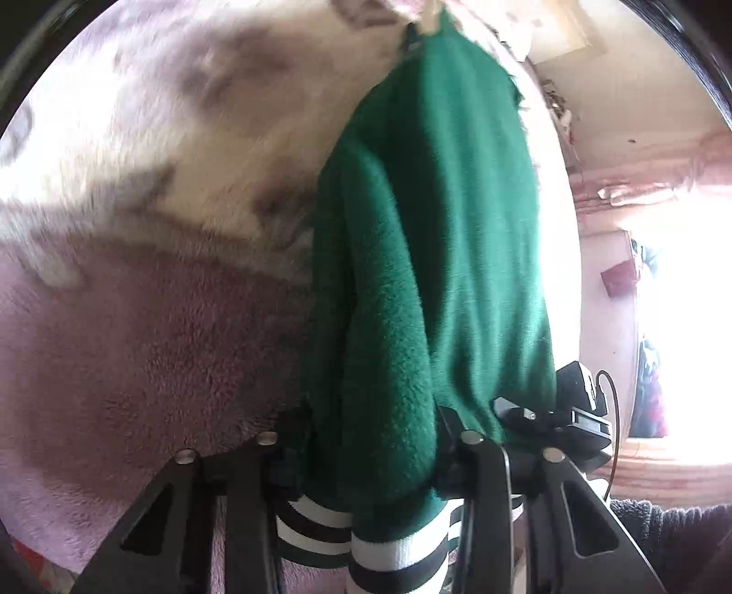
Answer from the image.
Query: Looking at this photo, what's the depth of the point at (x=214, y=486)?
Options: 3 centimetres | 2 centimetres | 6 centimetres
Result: 6 centimetres
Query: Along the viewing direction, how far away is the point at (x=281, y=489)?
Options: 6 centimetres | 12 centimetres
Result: 6 centimetres
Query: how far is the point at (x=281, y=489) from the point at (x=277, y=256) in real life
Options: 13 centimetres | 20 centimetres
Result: 13 centimetres
